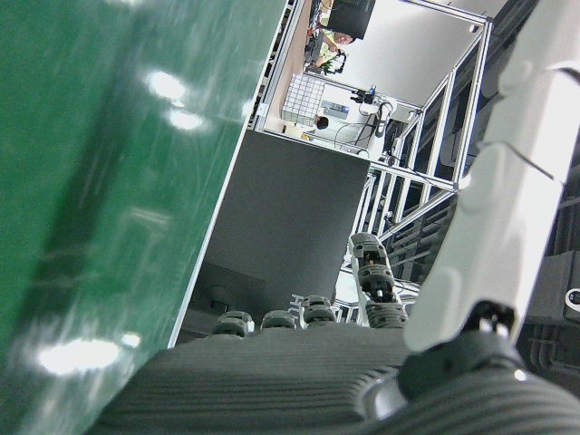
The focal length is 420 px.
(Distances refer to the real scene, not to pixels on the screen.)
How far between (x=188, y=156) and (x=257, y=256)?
0.449 metres

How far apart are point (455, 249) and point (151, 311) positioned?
0.153 metres

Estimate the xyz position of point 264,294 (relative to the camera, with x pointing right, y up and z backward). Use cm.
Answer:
(-4.0, -10.9, -61.7)

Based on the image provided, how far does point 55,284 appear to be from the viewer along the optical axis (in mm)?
92

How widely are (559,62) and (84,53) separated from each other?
3.36 inches

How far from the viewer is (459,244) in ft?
0.246

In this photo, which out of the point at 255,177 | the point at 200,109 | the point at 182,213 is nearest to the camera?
the point at 200,109

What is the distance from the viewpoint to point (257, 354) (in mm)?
88

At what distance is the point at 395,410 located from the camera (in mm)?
69

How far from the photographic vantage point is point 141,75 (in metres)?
0.103

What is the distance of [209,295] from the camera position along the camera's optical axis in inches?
24.68

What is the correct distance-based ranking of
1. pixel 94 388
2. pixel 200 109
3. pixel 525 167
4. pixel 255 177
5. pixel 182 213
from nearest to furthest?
pixel 525 167 < pixel 94 388 < pixel 200 109 < pixel 182 213 < pixel 255 177

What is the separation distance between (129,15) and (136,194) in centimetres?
5.3

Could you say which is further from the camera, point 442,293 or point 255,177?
point 255,177

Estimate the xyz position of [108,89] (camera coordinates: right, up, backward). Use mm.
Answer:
(-39, 28, -89)

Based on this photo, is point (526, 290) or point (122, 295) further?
point (122, 295)

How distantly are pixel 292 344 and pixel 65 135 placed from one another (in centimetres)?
6.2

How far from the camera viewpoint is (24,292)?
81mm

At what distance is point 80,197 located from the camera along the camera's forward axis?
0.300ft

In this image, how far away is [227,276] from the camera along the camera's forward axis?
62.3 cm

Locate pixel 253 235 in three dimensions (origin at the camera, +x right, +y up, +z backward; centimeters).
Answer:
(-5.6, -2.1, -61.6)

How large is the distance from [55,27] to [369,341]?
84 millimetres
